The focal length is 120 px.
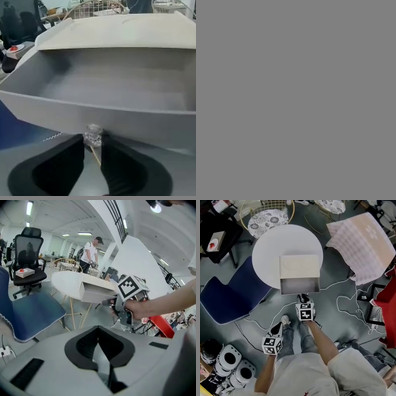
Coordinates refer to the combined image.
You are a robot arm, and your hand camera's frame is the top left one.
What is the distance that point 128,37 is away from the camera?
0.138 meters

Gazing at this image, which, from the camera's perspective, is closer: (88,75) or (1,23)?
(88,75)

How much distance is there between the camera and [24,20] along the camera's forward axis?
0.941 m

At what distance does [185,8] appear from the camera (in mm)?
1812

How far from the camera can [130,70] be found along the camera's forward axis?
191 mm

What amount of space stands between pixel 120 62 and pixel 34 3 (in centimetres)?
129.1

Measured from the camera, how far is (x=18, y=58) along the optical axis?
0.810m

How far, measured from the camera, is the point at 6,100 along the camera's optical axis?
127mm

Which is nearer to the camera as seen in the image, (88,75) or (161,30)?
(161,30)

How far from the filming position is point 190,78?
14.6 cm

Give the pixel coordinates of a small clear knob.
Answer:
[91,133]

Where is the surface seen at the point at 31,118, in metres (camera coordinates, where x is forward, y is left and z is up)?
(0.136, 0.079, -0.027)

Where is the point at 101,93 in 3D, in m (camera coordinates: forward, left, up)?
(0.163, -0.005, 0.006)

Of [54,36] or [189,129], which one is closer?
[189,129]

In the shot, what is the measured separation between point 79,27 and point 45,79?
116 mm

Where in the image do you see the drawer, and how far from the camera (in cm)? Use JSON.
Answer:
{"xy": [120, 86], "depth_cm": 16.6}

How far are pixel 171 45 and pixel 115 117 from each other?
0.322ft

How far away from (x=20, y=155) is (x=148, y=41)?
153 mm

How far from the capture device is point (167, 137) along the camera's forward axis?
0.104 metres
